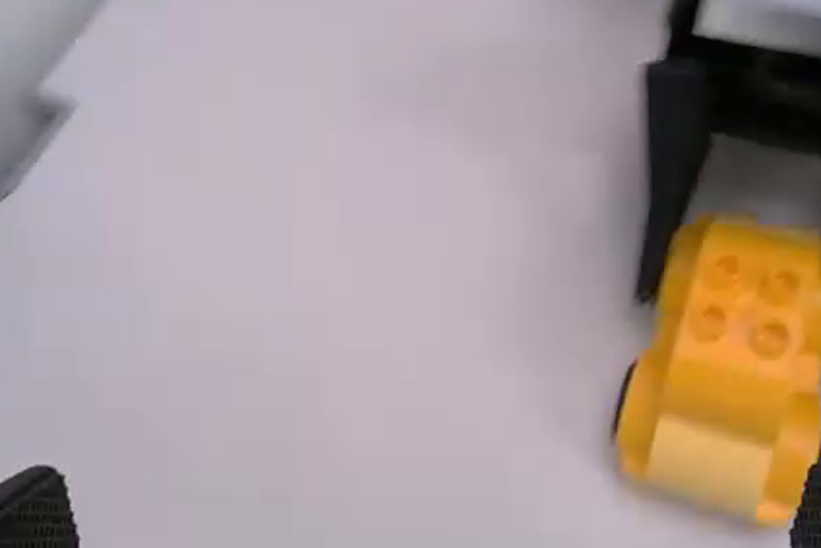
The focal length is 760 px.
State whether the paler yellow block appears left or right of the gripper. right
